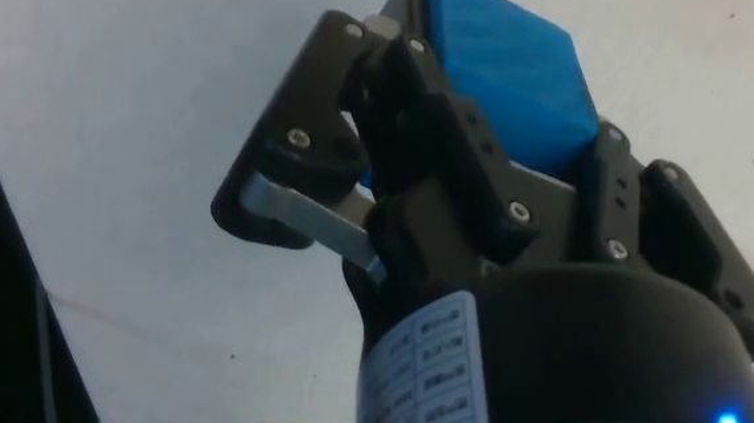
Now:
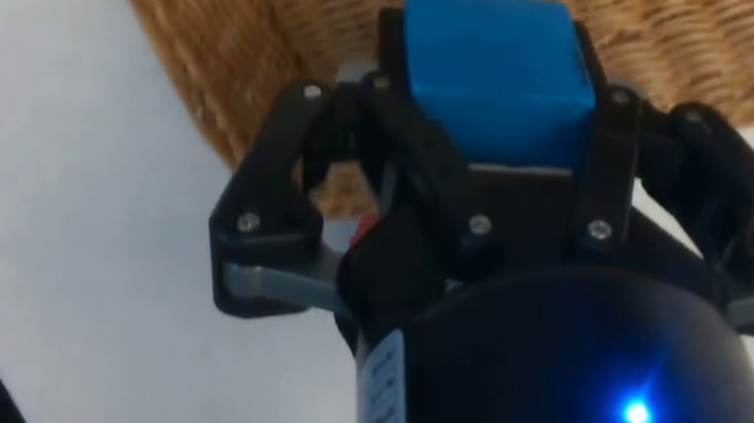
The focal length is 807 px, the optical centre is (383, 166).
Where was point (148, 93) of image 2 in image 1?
out of view
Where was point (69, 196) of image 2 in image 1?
out of view
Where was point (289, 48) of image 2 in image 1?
out of view
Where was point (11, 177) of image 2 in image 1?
out of view
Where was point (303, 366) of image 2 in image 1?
out of view
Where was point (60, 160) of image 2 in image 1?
out of view
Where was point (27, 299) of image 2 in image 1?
out of view
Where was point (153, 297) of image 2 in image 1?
out of view
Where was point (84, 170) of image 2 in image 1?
out of view
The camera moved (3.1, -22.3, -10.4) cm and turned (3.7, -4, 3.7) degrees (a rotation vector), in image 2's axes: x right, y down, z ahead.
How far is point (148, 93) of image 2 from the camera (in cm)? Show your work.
Match in image 1: out of view, so can't triangulate
Estimated depth: about 39.9 cm
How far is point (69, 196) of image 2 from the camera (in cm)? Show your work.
Match in image 1: out of view, so can't triangulate
Estimated depth: about 43.9 cm
